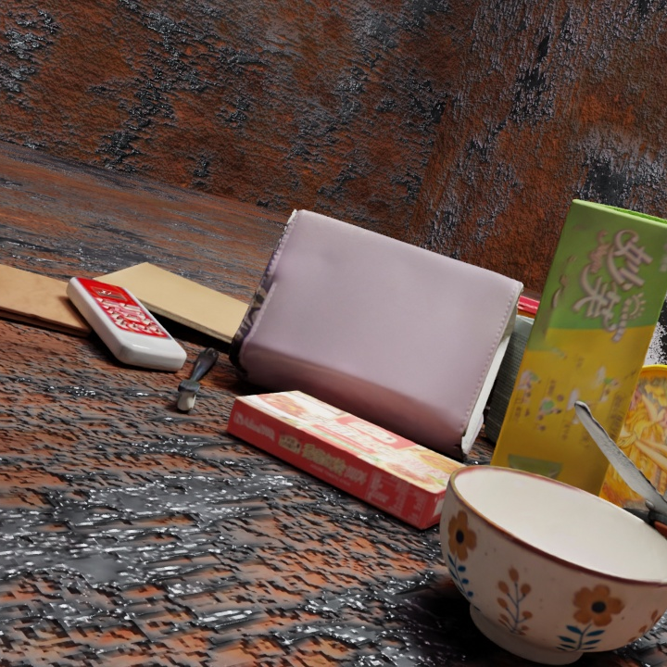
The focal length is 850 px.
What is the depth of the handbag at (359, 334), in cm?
67.6
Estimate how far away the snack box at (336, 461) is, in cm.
54.6
